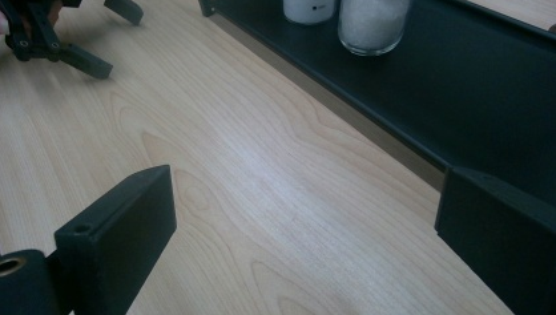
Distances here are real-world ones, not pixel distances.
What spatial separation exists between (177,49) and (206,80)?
7.4 centimetres

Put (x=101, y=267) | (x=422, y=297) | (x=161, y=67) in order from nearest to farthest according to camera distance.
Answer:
(x=101, y=267), (x=422, y=297), (x=161, y=67)

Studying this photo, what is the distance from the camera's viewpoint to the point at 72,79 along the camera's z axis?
33.2 cm

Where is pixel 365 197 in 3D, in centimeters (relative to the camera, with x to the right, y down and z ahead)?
(6.7, 3.1, 22.4)

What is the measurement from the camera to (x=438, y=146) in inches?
8.92

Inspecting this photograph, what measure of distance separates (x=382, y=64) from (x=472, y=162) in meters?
0.12

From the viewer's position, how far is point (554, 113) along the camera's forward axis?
0.757 feet

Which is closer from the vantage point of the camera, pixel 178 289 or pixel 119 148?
pixel 178 289

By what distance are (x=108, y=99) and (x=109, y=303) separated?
30.1 cm

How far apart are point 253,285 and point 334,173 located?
106 mm

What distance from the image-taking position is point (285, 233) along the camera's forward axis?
0.21 meters

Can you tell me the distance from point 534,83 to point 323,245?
9.24 inches

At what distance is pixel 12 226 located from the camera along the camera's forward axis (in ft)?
0.75

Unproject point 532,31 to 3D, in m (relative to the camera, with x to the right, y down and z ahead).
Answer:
(0.244, -0.121, 0.275)

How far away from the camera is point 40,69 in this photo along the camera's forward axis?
1.137 feet

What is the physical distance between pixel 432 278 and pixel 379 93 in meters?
0.16

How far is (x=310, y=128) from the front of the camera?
0.27 metres

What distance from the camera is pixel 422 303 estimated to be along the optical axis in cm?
17.8

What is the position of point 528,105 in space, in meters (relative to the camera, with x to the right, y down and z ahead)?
(0.209, -0.043, 0.238)

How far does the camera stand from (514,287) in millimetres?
69

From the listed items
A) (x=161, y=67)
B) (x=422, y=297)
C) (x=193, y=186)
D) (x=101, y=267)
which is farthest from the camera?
(x=161, y=67)

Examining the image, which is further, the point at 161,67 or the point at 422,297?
the point at 161,67

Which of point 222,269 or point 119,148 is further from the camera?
point 119,148
